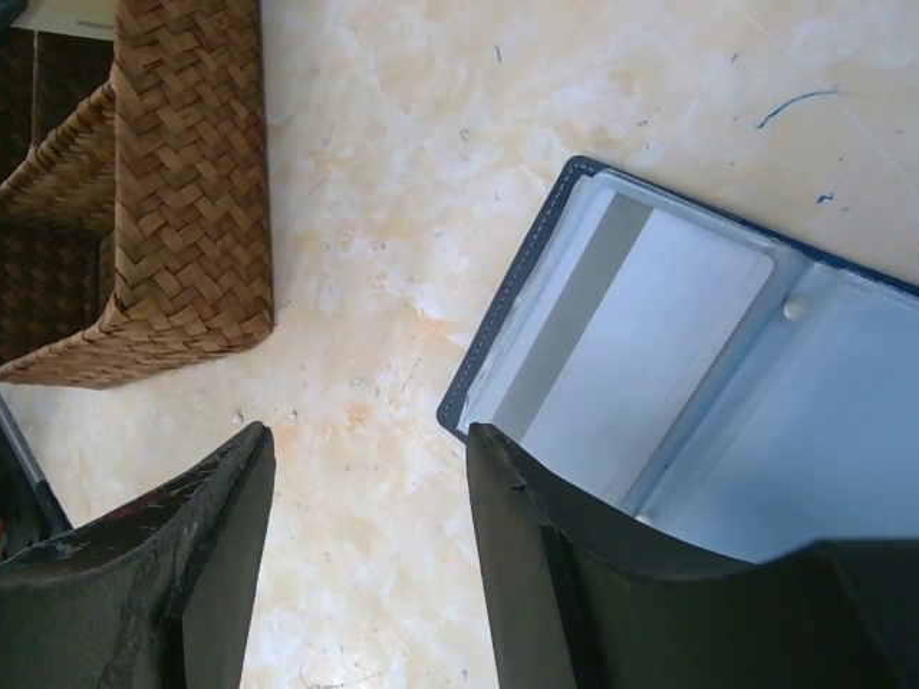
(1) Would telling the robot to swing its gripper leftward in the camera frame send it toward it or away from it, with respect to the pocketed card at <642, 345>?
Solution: Away from it.
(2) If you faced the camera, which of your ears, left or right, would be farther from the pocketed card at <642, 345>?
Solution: Right.
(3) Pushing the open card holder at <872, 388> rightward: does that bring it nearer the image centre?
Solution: No.
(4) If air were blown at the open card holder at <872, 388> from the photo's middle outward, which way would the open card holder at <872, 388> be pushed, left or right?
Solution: Right.
